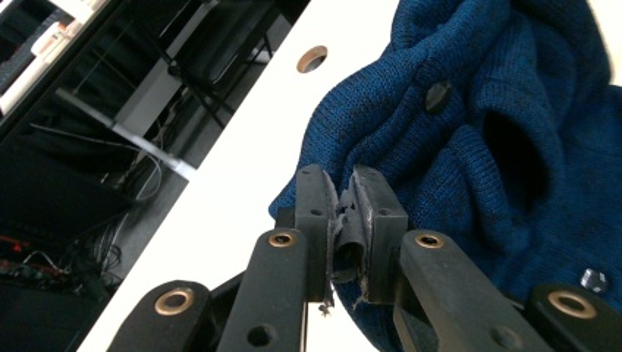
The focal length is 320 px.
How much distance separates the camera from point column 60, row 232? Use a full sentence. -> Looking through the camera, point column 60, row 232 is about 1.59 m away.
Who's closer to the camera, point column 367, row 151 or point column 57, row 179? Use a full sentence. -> Checking point column 367, row 151 against point column 57, row 179, the one with less depth is point column 367, row 151.
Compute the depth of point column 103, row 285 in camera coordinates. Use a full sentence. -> From the lens, point column 103, row 285 is about 1.43 m away.
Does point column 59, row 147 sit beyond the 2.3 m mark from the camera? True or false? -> false
